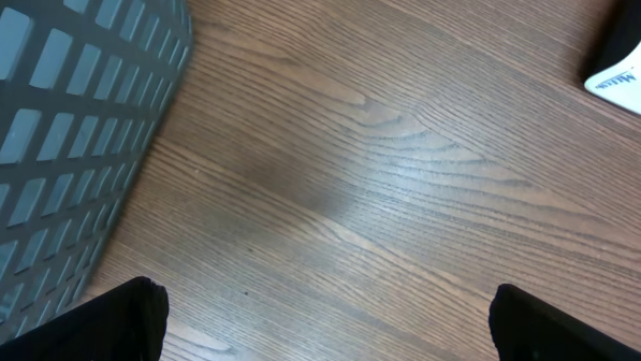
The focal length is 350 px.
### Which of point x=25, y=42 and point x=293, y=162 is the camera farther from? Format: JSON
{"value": "point x=293, y=162"}

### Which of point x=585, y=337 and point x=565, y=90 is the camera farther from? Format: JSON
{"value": "point x=565, y=90"}

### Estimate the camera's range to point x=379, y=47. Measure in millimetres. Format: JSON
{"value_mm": 332}

